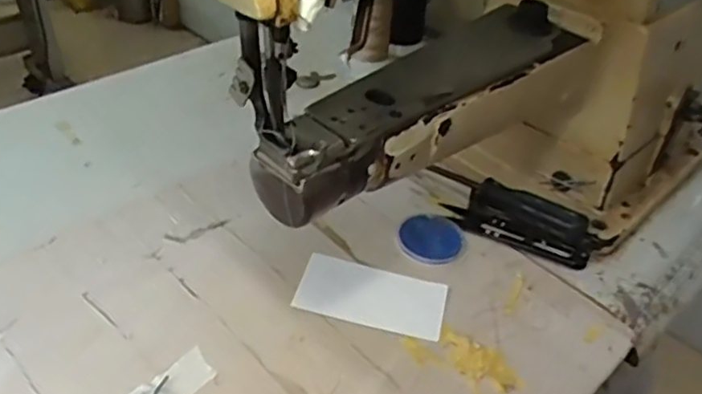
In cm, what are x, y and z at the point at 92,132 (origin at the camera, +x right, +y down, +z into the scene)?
(-21.7, -5.4, 54.9)

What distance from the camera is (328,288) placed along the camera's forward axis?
0.429 m

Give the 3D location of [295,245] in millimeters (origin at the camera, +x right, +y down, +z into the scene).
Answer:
(-39, 35, 458)

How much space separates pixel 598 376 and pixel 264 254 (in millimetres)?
240

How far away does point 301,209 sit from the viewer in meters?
0.314

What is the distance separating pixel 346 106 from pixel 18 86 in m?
1.643

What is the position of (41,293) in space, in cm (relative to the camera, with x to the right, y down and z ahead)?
(-19.4, 6.1, 40.7)

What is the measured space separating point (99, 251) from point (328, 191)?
200 mm

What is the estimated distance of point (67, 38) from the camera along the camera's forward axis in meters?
1.547

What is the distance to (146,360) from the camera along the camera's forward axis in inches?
14.88

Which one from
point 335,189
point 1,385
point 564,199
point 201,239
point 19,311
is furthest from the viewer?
point 564,199

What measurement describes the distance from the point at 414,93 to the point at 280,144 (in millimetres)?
84

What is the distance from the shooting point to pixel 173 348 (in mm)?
386

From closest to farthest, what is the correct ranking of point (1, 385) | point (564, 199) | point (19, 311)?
point (1, 385) → point (19, 311) → point (564, 199)

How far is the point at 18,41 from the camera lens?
62.99 inches

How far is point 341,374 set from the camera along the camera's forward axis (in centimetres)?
38.4

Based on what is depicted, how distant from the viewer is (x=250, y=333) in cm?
40.0

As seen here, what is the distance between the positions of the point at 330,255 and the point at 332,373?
96 mm

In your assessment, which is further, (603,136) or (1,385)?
(603,136)

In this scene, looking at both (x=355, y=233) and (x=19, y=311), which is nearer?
(x=19, y=311)

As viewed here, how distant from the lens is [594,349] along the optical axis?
42.4 cm

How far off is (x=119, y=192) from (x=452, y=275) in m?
0.255

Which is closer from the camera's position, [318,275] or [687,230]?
[318,275]
